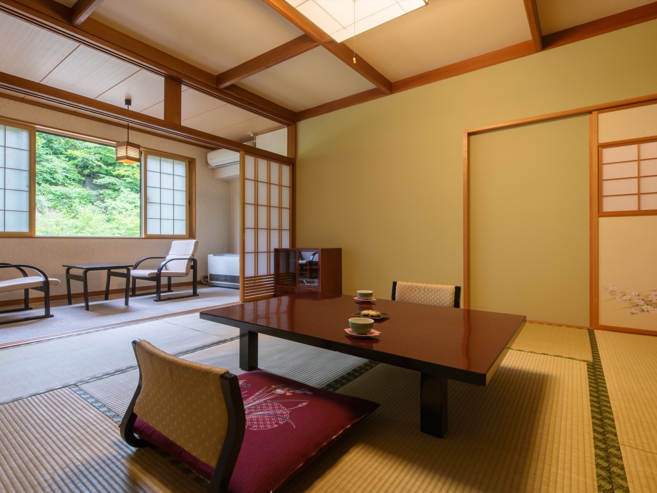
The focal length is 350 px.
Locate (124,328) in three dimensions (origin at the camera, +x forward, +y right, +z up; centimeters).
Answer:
(301, -189, -76)

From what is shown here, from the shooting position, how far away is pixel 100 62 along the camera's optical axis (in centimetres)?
332

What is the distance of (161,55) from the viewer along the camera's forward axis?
3215 mm

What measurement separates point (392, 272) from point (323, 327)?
2.76m

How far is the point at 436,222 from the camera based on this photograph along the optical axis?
400 cm

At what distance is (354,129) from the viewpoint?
4.61 meters

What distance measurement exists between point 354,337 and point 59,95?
3196 mm

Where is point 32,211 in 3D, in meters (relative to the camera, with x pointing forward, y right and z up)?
(4.15, -3.92, 0.47)

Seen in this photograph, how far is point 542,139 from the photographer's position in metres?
3.55

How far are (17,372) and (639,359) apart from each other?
389 centimetres

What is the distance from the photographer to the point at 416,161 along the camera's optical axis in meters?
4.14

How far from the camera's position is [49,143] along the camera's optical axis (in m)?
6.88

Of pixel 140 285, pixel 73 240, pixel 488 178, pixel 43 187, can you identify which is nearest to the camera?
pixel 488 178

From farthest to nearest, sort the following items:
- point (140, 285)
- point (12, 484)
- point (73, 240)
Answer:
point (140, 285), point (73, 240), point (12, 484)

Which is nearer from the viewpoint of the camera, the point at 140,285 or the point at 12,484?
the point at 12,484

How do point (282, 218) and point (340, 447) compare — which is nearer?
point (340, 447)

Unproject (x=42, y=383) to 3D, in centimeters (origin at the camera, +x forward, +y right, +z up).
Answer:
(177, -161, -77)

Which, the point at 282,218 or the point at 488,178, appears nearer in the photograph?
the point at 488,178

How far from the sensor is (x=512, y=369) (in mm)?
2255

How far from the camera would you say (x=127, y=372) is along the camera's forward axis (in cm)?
197

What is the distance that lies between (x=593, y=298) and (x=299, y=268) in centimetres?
301

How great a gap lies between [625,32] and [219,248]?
20.1ft

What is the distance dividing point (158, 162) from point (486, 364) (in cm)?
609
